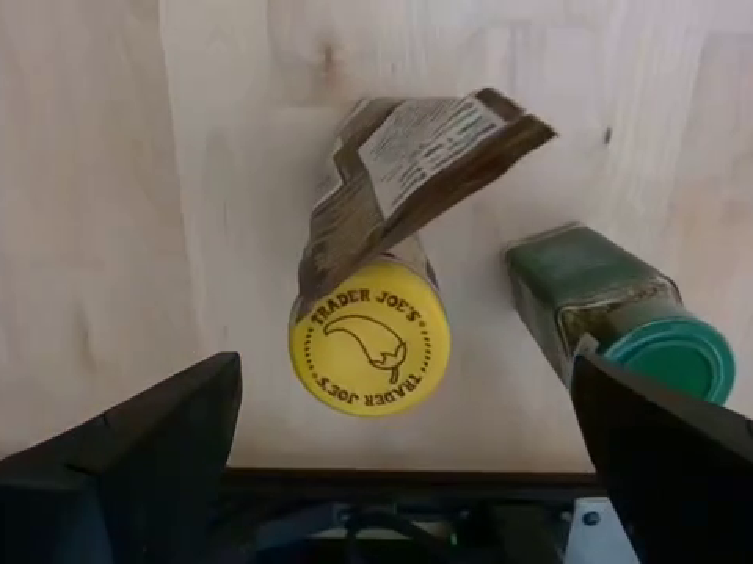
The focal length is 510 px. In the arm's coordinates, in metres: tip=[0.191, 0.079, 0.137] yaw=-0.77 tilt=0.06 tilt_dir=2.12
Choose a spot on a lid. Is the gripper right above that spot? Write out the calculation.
Lid: at (372, 336)
Going straight down, the gripper lands at: (405, 310)
Gap right in the image ~ -0.009 m
Gap up in the image ~ -0.008 m
Image right, in the arm's axes = (cos(yaw), sin(yaw)) = (cos(-0.77), sin(-0.77)) = (0.718, -0.696)
Image up, in the arm's axes = (-sin(yaw), cos(yaw)) = (0.696, 0.718)
Move = gap right * image right + gap up * image up = -0.009 * (0.718, -0.696) + (-0.008) * (0.696, 0.718) = (-0.012, 0.001) m
Target = tip + move = (0.191, 0.079) + (-0.012, 0.001) = (0.179, 0.080) m
Length of the move = sqrt((-0.012)**2 + 0.001**2) = 0.012 m
Lined up (within 0.02 m)? 0.012 < 0.02, so yes
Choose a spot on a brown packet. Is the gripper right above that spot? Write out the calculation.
Brown packet: at (424, 148)
Going straight down, the gripper lands at: (405, 310)
Gap right in the image ~ 0.005 m
Gap up in the image ~ 0.041 m
Image right, in the arm's axes = (cos(yaw), sin(yaw)) = (cos(-0.77), sin(-0.77)) = (0.718, -0.696)
Image up, in the arm's axes = (-sin(yaw), cos(yaw)) = (0.696, 0.718)
Move = gap right * image right + gap up * image up = 0.005 * (0.718, -0.696) + 0.041 * (0.696, 0.718) = (0.032, 0.026) m
Target = tip + move = (0.191, 0.079) + (0.032, 0.026) = (0.223, 0.105) m
Length of the move = sqrt(0.032**2 + 0.026**2) = 0.041 m
Lined up (within 0.02 m)? 0.041 >= 0.02, so no
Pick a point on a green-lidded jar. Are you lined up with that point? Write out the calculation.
Green-lidded jar: at (592, 292)
Going straight down, the gripper lands at: (405, 310)
Gap right in the image ~ 0.068 m
Gap up in the image ~ -0.010 m, ignoring height (the point only appears above the landing spot because of the viewpoint)
Image right, in the arm's axes = (cos(yaw), sin(yaw)) = (cos(-0.77), sin(-0.77)) = (0.718, -0.696)
Image up, in the arm's axes = (-sin(yaw), cos(yaw)) = (0.696, 0.718)
Move = gap right * image right + gap up * image up = 0.068 * (0.718, -0.696) + (-0.010) * (0.696, 0.718) = (0.042, -0.055) m
Target = tip + move = (0.191, 0.079) + (0.042, -0.055) = (0.233, 0.024) m
Length of the move = sqrt(0.042**2 + (-0.055)**2) = 0.069 m
Lined up (within 0.02 m)? 0.069 >= 0.02, so no
